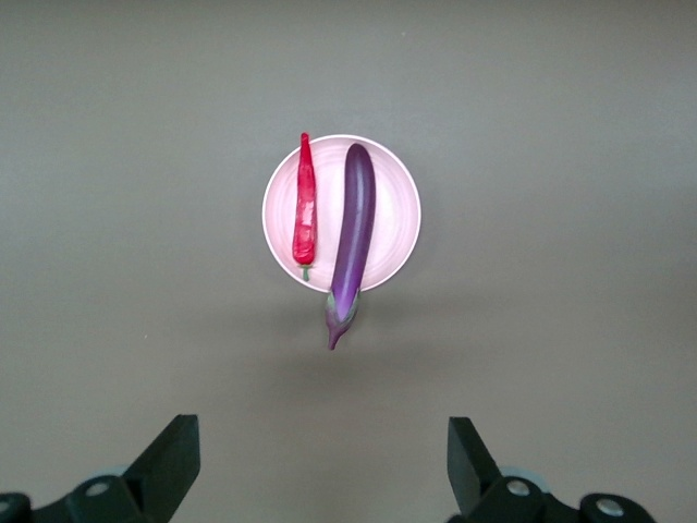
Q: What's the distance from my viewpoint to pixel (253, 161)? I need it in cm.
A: About 54.5 cm
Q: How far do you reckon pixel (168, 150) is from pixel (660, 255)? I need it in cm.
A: About 66.1 cm
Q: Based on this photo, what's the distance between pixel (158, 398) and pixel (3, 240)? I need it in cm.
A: About 29.3 cm
